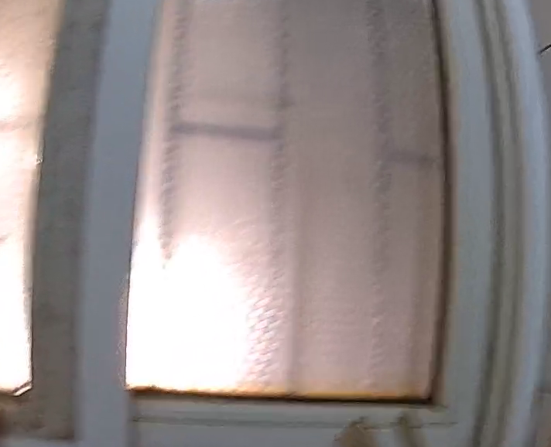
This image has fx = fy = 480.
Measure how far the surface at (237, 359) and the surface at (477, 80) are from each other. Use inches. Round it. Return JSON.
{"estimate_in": 15}
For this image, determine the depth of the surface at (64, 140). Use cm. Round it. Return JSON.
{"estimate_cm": 33}
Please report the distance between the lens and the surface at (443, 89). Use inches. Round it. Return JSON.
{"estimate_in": 19}
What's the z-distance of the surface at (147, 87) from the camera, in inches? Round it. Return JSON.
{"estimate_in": 13}
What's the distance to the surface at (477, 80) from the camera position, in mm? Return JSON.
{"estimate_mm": 473}
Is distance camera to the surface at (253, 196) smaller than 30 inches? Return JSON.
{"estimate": true}
